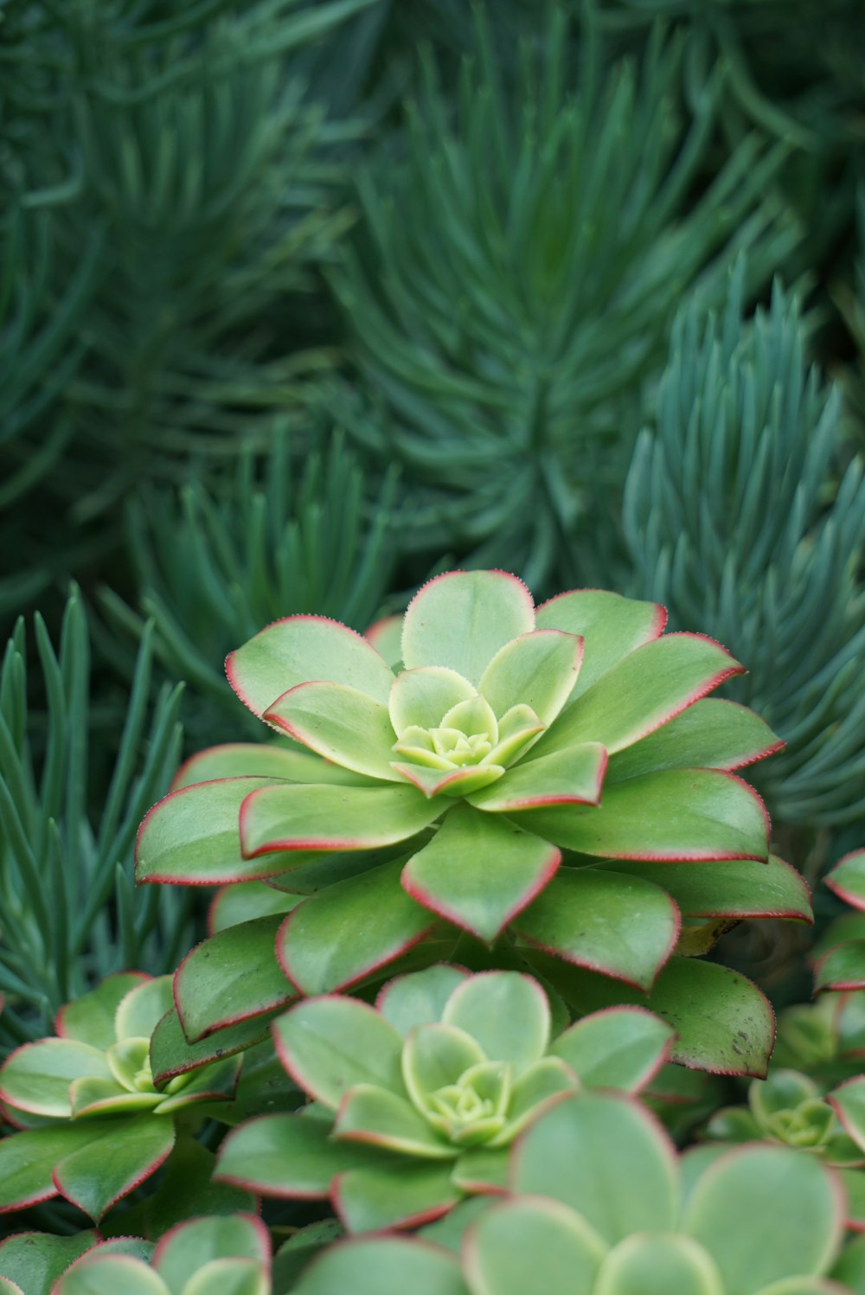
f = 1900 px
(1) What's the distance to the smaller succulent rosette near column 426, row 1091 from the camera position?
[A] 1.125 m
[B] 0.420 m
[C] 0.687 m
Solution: B
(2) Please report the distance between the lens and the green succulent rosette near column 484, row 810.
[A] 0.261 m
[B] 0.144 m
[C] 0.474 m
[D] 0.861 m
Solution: C
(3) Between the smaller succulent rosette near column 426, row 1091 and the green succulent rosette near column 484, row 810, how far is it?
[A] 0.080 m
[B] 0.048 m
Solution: A
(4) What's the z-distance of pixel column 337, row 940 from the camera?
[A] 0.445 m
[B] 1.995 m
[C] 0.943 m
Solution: A
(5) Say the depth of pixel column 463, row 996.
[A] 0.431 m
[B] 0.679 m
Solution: A
